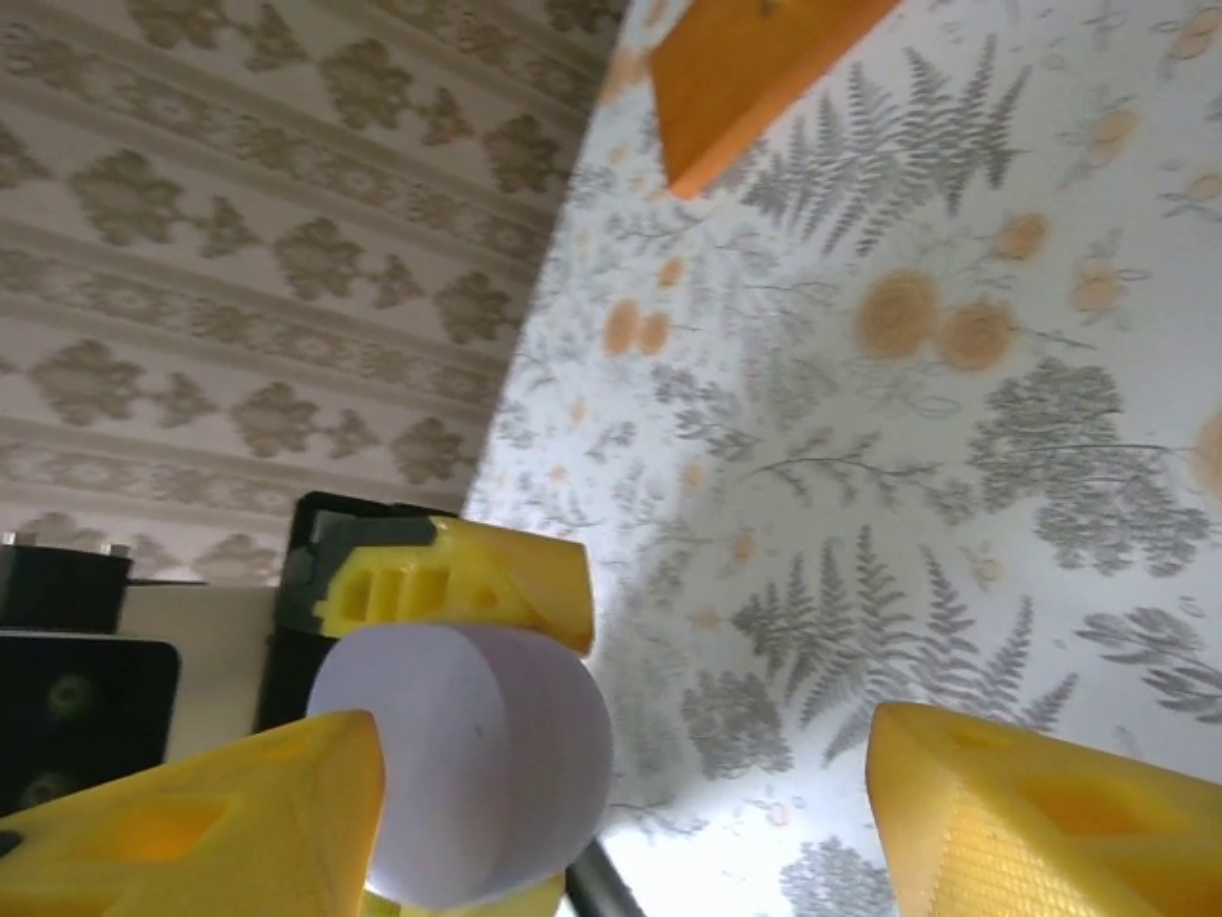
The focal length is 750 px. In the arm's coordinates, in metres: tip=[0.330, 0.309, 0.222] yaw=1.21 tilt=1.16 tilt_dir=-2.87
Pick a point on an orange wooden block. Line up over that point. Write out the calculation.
Orange wooden block: pixel (736, 58)
Going straight down, the gripper lands at: (1218, 744)
Offset right in the image ≈ -0.118 m
Offset up in the image ≈ 0.368 m
Image right, in the arm's axes = (cos(yaw), sin(yaw)) = (cos(1.21), sin(1.21)) = (0.353, 0.936)
Image up, in the arm's axes = (-sin(yaw), cos(yaw)) = (-0.936, 0.353)
Move = offset right * image right + offset up * image up = -0.118 * (0.353, 0.936) + 0.368 * (-0.936, 0.353) = (-0.386, 0.019) m
Goal = tip + move = (0.330, 0.309) + (-0.386, 0.019) = (-0.056, 0.328) m
Distance to move = sqrt((-0.386)^2 + 0.019^2) = 0.386 m
Lined up to begin with (within 0.02 m)? 0.386 >= 0.02, so no
